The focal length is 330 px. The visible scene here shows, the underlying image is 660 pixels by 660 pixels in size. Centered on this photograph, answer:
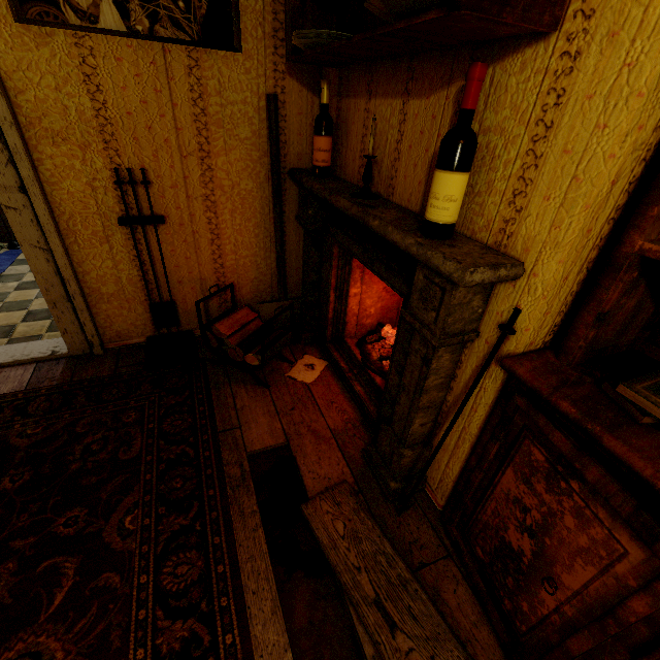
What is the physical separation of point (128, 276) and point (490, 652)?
2.65 metres

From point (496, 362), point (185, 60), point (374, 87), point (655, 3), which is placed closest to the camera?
point (655, 3)

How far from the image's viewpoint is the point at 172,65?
174 cm

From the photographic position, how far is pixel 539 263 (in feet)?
3.09

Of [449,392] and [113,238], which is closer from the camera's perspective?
[449,392]

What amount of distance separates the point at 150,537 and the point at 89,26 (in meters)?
2.34

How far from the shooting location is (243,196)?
2213 mm

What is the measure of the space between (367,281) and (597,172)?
1562 mm

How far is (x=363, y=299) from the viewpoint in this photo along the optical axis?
7.79ft

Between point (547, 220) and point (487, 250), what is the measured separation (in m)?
0.19

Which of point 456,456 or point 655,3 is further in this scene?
point 456,456

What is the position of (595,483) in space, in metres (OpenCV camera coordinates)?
(0.64, 0.37, 0.80)

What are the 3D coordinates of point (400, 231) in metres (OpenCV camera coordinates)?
(0.25, -0.35, 1.17)

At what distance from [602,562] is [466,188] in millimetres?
1128

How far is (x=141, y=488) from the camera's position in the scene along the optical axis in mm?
1572

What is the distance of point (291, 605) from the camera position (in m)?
1.27

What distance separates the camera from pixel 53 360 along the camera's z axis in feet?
7.49

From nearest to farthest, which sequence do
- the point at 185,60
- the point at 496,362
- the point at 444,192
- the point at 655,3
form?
the point at 655,3 < the point at 444,192 < the point at 496,362 < the point at 185,60

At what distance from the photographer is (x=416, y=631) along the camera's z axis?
1.18 metres

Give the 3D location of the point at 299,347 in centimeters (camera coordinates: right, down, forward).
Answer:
(-24, 13, 260)

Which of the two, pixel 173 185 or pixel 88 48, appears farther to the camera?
pixel 173 185

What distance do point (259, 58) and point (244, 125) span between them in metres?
0.34

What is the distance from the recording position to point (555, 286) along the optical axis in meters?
0.94
